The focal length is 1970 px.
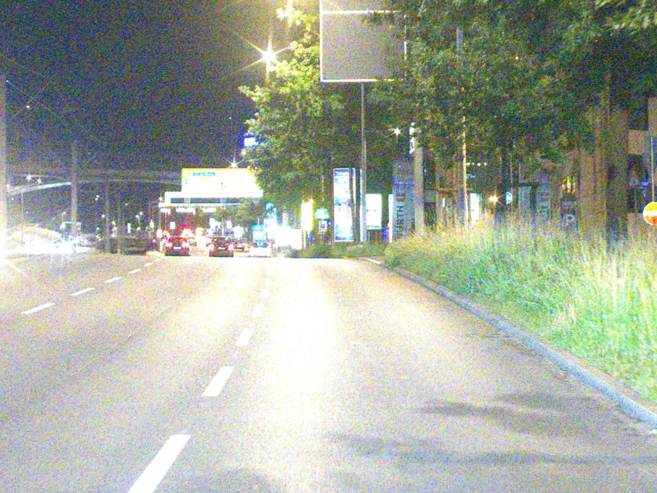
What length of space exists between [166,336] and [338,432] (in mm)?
9912

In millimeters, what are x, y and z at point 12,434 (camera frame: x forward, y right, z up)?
(13347, -2121, -1255)

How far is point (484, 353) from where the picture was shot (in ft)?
68.7

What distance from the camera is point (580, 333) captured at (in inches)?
865

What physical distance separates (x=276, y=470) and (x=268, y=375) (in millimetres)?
6577

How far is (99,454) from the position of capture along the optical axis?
1219 cm

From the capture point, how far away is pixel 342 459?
39.6 feet

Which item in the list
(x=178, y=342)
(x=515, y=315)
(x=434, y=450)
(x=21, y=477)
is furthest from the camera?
(x=515, y=315)

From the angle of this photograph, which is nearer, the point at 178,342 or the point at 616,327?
the point at 616,327

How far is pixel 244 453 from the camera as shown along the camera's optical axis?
12.3 metres

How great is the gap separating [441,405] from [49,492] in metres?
5.39

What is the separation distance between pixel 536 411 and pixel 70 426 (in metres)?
3.58

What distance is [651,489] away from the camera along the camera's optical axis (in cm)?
1079

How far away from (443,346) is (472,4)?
6575mm

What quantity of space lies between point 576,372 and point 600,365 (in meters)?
0.61

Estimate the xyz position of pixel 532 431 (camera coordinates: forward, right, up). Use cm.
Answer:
(1370, 142, -127)

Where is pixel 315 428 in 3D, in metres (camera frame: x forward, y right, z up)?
(13.71, -0.09, -1.25)

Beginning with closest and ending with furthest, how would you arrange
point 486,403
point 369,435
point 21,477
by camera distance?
point 21,477
point 369,435
point 486,403

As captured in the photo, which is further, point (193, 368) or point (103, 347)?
point (103, 347)

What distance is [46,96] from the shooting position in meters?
79.7

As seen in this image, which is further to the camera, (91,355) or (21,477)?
(91,355)

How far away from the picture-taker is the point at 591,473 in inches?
448

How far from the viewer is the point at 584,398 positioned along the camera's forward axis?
16129mm
